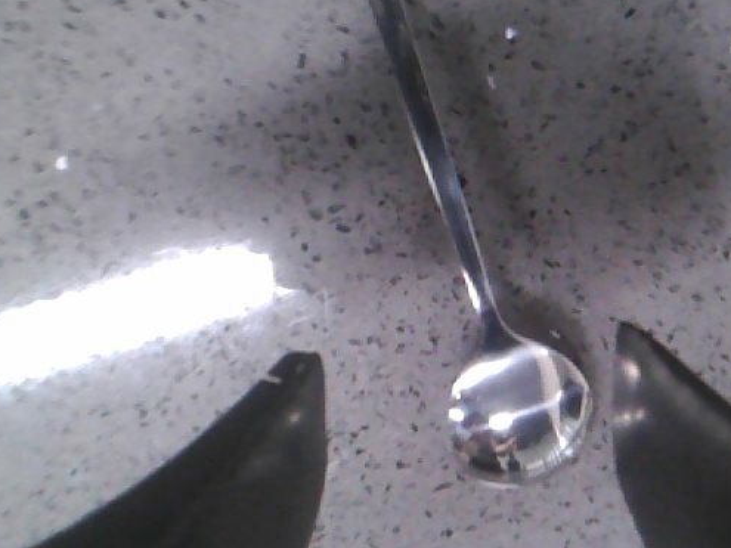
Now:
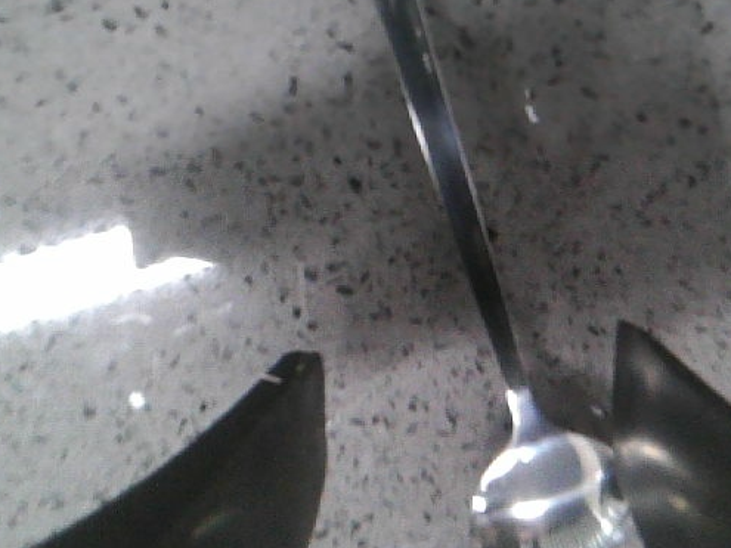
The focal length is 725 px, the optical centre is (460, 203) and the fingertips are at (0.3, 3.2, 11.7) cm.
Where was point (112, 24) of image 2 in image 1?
[162, 13]
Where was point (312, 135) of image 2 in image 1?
[317, 99]
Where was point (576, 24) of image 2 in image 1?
[525, 10]
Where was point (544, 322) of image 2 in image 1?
[507, 256]
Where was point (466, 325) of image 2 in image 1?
[443, 258]
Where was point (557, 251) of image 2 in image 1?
[516, 196]
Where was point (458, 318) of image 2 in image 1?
[436, 252]
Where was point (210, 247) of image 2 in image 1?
[234, 192]
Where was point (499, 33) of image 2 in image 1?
[464, 18]
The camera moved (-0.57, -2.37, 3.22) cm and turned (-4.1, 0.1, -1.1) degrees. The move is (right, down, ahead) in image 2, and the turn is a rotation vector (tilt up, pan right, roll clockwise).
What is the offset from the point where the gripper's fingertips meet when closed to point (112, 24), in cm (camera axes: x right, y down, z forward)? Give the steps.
In image 1: (162, 13)
Lens distortion: small
Corrected for the turn = (162, 13) rotated by (4.1, -0.1, 1.1) degrees = (158, -50)
Shift in y = -50 - 24 = -74 px
Pixels from centre = -50 - 203 = -253 px
Depth = (focal length * move down - pixels from centre * move ahead) / shift = (725 * (-2.37) - (-253) * 3.22) / (-74) = (-1718.25 - (-814.66)) / (-74) = -903.59 / (-74) = 12.2 cm
Right of the camera = (x - centre x) * depth / focal length = (112 - 460) * 12.2 / 725 = -5.9 cm
Down from the camera = (y - centre y) * depth / focal length = (24 - 203) * 12.2 / 725 = -3.0 cm
From the fingertips = (right, down, depth) - fingertips = (-5.9, -3.0, 12.2) - (0.3, 3.2, 11.7) = (-6.2, -6.2, 0.5) cm
Between the fingers? no
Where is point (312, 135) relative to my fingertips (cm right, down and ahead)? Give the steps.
In image 1: (317, 99)
Lens distortion: small
Corrected for the turn = (317, 99) rotated by (4.1, -0.1, 1.1) degrees = (316, 43)
Shift in y = 43 - 135 = -92 px
Pixels from centre = 43 - 203 = -160 px
Depth = (focal length * move down - pixels from centre * move ahead) / shift = (725 * (-2.37) - (-160) * 3.22) / (-92) = (-1718.25 - (-515.2)) / (-92) = -1203.05 / (-92) = 13.1 cm
Right of the camera = (x - centre x) * depth / focal length = (312 - 460) * 13.1 / 725 = -2.7 cm
Down from the camera = (y - centre y) * depth / focal length = (135 - 203) * 13.1 / 725 = -1.2 cm
From the fingertips = (right, down, depth) - fingertips = (-2.7, -1.2, 13.1) - (0.3, 3.2, 11.7) = (-3.0, -4.4, 1.4) cm
Between the fingers? no
